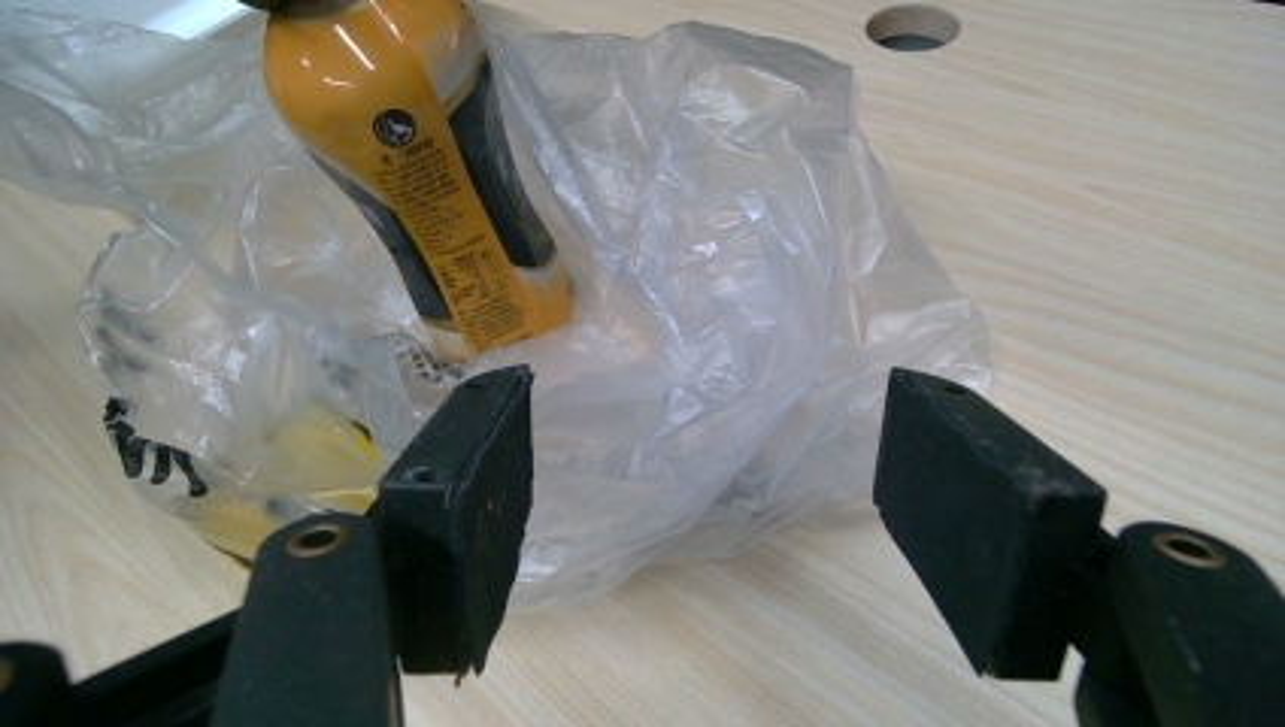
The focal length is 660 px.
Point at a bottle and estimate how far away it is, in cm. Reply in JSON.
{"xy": [377, 68], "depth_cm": 16.2}
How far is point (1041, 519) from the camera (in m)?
0.068
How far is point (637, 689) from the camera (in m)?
0.191
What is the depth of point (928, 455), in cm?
8.8
